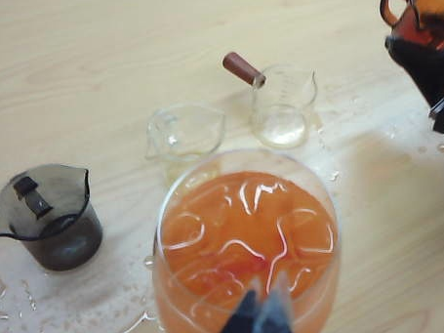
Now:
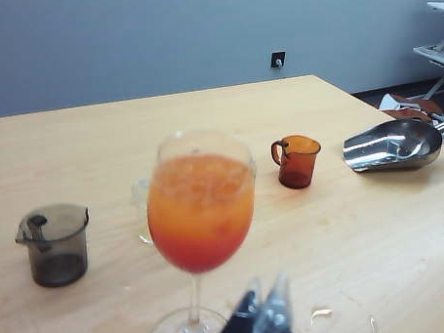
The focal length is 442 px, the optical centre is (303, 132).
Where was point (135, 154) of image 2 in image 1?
[155, 44]
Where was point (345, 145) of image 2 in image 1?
hidden
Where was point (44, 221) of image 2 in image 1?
[33, 186]
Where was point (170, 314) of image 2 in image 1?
hidden
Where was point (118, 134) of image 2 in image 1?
[131, 8]
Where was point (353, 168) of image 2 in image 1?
hidden
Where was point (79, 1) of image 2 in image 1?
out of view
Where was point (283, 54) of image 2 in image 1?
out of view
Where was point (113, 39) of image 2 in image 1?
out of view
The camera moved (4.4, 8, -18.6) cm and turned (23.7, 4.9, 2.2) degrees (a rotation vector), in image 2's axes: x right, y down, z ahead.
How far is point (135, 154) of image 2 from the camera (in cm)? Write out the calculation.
Same point in image 1: (155, 44)
Lens distortion: small
With the camera's turn undone = (155, 44) rotated by (-23.7, -4.9, -2.2) degrees = (110, 237)
Parallax in y = 237 - 154 = 83 px
Pixels from centre = 237 - 132 = 105 px
Depth = (focal length · move down - pixels from centre · move ahead) / parallax = (442 · 8 - 105 · (-18.6)) / 83 = (3536 - (-1953)) / 83 = 5489 / 83 = 66.1 cm
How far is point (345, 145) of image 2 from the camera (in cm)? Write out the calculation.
Same point in image 1: hidden, so can't triangulate
Depth by eye ≈ 74.8 cm
